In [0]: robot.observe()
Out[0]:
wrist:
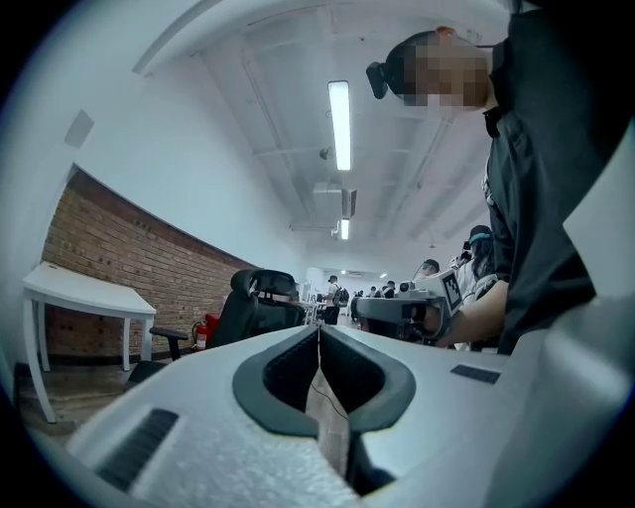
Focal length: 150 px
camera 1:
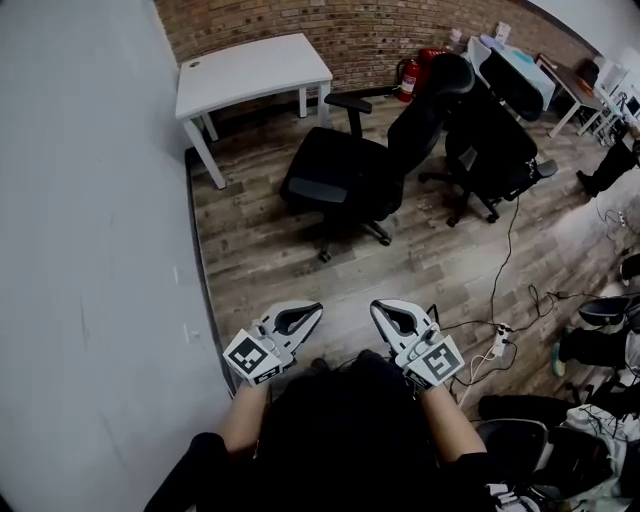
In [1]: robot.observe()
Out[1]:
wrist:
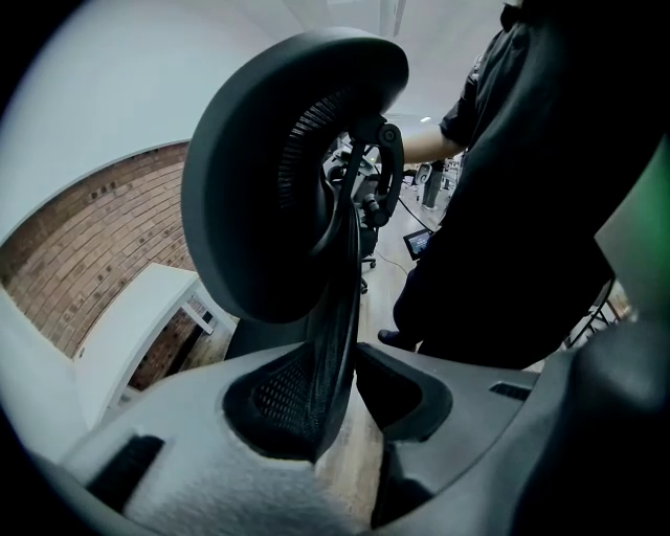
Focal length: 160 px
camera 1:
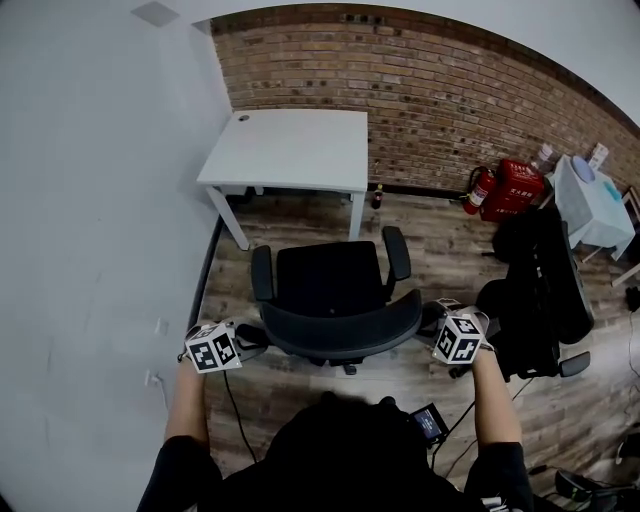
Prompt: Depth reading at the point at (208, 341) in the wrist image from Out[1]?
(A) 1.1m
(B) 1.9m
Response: (A) 1.1m

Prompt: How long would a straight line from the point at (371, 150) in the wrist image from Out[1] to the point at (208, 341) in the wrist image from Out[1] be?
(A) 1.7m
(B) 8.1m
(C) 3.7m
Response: (A) 1.7m

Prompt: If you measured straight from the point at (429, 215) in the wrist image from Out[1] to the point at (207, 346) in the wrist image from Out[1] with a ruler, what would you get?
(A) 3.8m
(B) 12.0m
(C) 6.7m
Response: (A) 3.8m

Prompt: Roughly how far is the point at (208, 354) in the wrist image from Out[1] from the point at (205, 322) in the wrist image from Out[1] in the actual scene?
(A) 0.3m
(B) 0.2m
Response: (A) 0.3m

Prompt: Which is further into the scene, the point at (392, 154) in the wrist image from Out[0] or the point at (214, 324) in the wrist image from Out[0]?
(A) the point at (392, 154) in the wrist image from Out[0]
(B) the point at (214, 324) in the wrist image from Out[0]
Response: (A) the point at (392, 154) in the wrist image from Out[0]

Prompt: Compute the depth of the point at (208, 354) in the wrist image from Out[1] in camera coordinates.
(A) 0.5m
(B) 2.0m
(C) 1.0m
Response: (C) 1.0m

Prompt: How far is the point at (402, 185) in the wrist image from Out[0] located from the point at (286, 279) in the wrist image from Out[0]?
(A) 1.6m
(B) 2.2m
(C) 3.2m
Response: (C) 3.2m

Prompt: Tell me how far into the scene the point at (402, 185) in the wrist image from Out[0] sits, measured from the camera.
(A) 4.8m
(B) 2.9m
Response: (B) 2.9m

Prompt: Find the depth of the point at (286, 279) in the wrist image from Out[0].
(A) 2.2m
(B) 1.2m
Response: (B) 1.2m

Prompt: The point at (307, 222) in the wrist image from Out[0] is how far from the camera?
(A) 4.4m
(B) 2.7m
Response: (A) 4.4m

